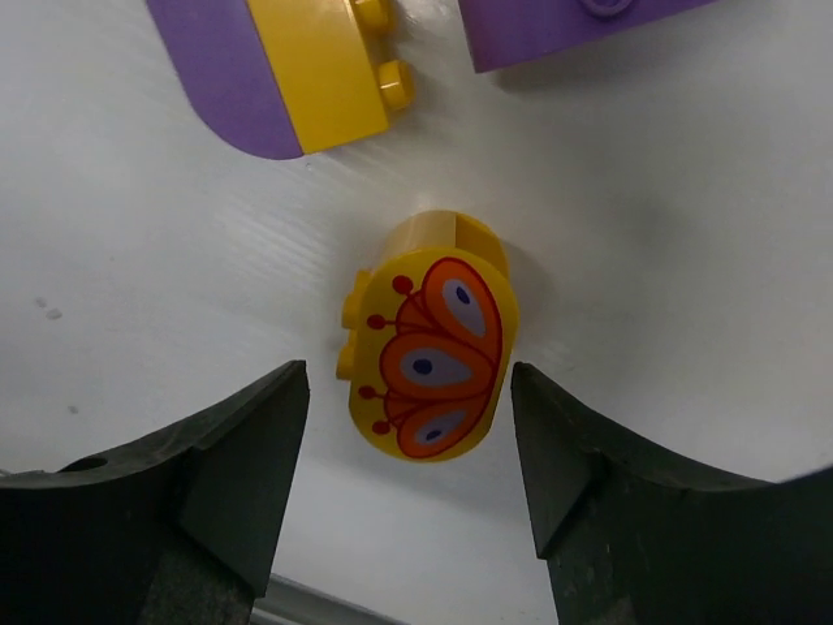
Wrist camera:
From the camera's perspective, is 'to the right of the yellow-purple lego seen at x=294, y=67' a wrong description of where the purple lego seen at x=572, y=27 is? no
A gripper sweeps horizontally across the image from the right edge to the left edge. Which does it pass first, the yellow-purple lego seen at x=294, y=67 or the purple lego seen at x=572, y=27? the purple lego
